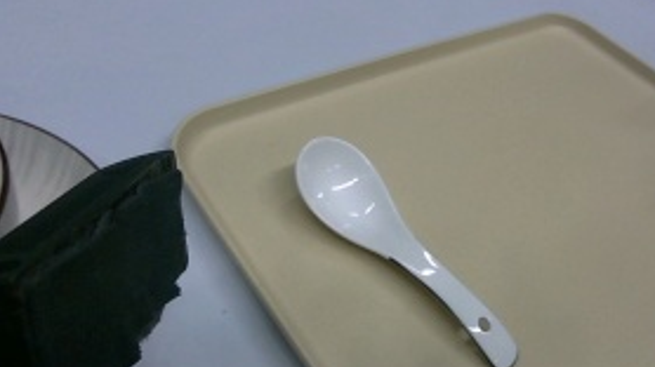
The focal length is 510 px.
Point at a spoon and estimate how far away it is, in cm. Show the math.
Position in the image: (340, 184)
Endpoints: (303, 148), (514, 360)
Span in pixels = √((514 - 303)² + (360 - 148)²) = 299 px
Real span ≈ 13.4 cm
Distance from the camera = focal length × real span / span in pixels = 510 × 13.4 / 299 = 22.9 cm
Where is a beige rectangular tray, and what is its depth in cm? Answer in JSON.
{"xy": [536, 144], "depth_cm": 33.2}
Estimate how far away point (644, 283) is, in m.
0.27
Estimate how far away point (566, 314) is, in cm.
24.4
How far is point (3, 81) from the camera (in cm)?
26.3
